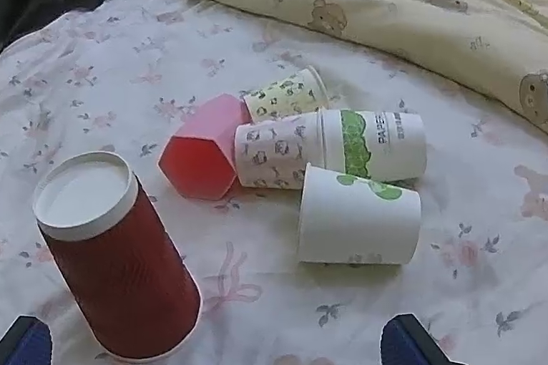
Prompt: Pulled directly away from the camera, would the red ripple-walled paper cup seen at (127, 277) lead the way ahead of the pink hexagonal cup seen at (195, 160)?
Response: no

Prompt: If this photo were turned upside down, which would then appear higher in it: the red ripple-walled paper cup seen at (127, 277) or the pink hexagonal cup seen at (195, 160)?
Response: the red ripple-walled paper cup

